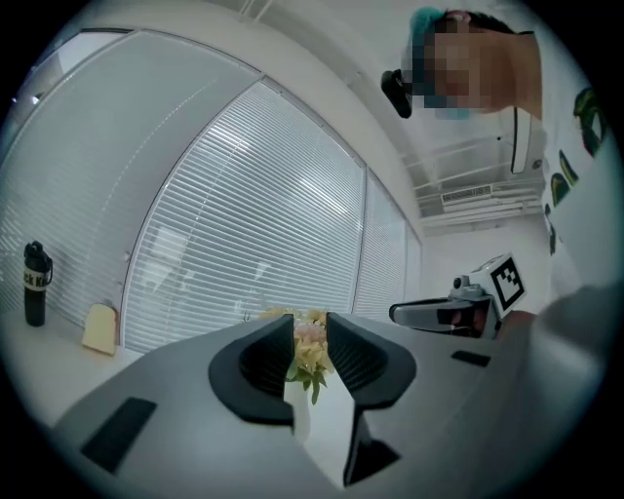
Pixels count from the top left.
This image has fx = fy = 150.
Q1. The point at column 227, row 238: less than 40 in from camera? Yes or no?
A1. yes

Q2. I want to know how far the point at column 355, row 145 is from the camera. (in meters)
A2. about 1.12 m

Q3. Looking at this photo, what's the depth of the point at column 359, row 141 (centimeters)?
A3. about 118 cm

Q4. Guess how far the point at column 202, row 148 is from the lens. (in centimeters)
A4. about 43 cm

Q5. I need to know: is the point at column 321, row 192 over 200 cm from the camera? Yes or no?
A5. no

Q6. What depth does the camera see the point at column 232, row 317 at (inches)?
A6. about 19 in

